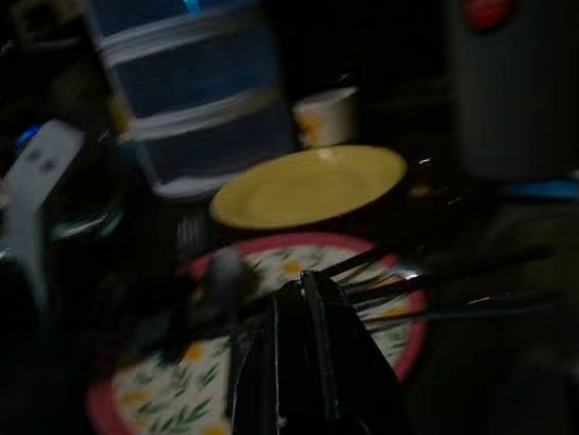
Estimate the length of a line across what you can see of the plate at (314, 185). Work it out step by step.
Actual size ≈ 21.6 cm
Endpoints: (210, 211), (404, 163)
Apparent size = √((404 - 210)² + (211 - 163)²) = 200 px
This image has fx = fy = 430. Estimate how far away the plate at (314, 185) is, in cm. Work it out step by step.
Distance = focal length × actual size / apparent size = 430 × 21.6 / 200 = 46.4 cm
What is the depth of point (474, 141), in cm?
41.2
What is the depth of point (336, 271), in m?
0.310
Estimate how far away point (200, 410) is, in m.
0.226
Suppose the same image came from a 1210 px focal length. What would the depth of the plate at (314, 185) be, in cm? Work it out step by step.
Distance = focal length × actual size / apparent size = 1210 × 21.6 / 200 = 130.7 cm
